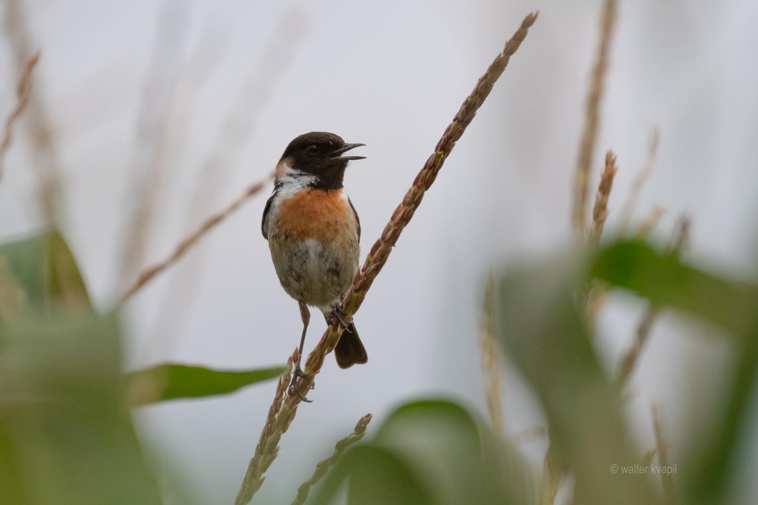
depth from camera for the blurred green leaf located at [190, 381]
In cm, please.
58.5 centimetres
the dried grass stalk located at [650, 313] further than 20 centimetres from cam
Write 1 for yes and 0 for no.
1
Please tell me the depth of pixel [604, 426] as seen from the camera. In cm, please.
48.0 centimetres
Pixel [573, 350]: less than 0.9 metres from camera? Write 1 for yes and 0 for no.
1
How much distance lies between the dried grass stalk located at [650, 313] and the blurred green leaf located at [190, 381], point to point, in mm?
238 millimetres
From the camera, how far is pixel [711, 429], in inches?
18.5 inches
